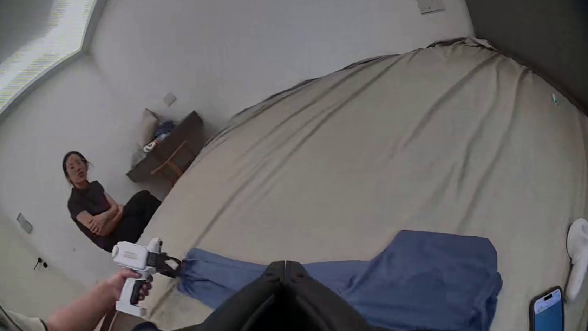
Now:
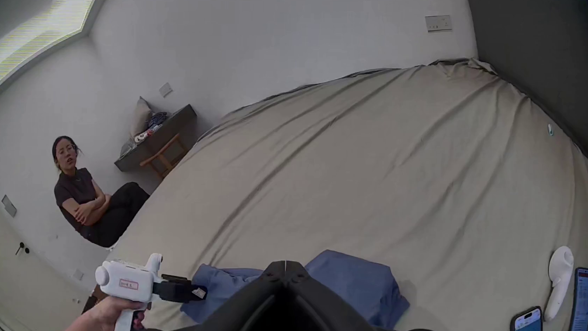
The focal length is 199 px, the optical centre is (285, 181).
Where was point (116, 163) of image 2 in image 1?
[127, 174]
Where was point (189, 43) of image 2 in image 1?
[187, 51]
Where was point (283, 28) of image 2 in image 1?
[277, 27]
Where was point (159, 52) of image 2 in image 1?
[159, 63]
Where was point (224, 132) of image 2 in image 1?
[229, 134]
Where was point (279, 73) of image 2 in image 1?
[278, 72]
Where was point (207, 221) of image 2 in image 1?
[215, 221]
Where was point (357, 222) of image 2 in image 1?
[359, 209]
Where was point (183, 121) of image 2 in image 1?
[190, 128]
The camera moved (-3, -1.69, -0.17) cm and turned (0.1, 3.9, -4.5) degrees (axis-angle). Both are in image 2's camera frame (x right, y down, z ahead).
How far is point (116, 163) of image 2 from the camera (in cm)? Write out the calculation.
Same point in image 1: (127, 174)
Lens distortion: too large to triangulate
Estimated depth: about 162.6 cm
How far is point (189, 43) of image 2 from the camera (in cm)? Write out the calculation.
Same point in image 1: (187, 51)
Lens distortion: too large to triangulate
Estimated depth: about 117.2 cm
